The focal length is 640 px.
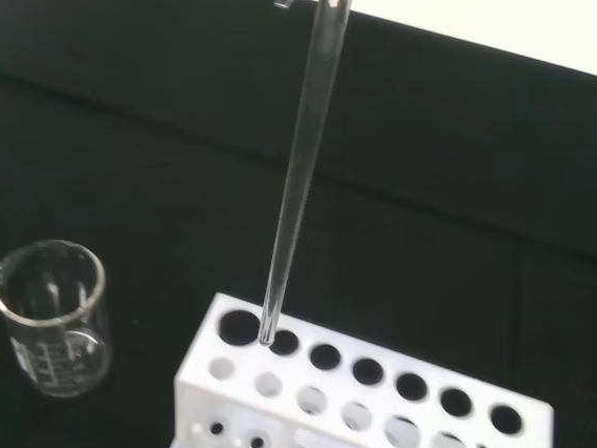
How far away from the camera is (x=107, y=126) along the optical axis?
0.67m

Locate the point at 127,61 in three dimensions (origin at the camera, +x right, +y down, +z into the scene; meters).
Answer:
(-0.200, -0.191, 0.756)

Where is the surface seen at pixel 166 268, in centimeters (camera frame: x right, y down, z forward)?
(-11.5, 3.9, 55.8)

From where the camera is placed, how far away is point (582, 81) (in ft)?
2.83

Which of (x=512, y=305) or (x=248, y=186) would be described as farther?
(x=248, y=186)

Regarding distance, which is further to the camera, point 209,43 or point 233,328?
point 209,43

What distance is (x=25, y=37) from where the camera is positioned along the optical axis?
2.492 ft

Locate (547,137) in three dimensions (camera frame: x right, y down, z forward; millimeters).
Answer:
(293, -103, 767)

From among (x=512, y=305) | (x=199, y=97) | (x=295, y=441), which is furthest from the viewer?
(x=199, y=97)

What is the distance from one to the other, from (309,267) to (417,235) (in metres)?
0.12

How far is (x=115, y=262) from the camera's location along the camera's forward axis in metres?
0.56

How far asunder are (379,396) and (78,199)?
348mm

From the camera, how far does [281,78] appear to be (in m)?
0.77

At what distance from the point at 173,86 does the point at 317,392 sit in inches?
17.71

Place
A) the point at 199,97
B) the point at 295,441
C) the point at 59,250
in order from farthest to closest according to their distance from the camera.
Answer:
1. the point at 199,97
2. the point at 59,250
3. the point at 295,441

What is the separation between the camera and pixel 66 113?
0.68m

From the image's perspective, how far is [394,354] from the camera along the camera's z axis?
16.93 inches

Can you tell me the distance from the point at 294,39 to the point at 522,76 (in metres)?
0.30

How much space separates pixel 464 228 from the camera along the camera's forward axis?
25.30 inches

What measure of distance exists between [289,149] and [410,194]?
136 mm

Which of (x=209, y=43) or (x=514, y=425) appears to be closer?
(x=514, y=425)

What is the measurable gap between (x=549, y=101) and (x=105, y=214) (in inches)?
22.11

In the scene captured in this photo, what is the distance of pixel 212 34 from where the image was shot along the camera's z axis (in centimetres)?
82.1
